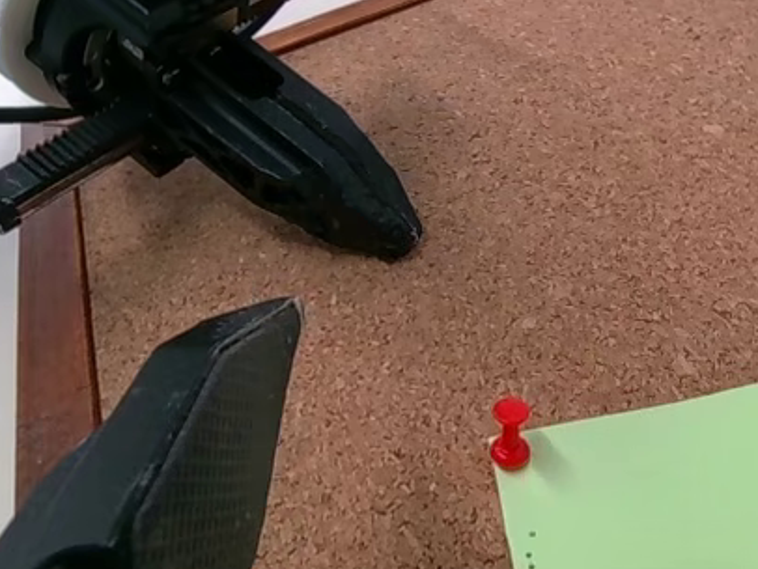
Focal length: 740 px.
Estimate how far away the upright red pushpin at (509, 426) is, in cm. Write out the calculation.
Real span ≈ 1.5 cm
Endpoints: (509, 396), (509, 471)
Apparent span = 471 - 396 = 75 px
Distance = focal length × real span / apparent span = 740 × 1.5 / 75 = 14.8 cm
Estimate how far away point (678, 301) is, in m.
0.17
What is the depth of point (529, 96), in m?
0.24
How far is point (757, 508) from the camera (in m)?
0.13
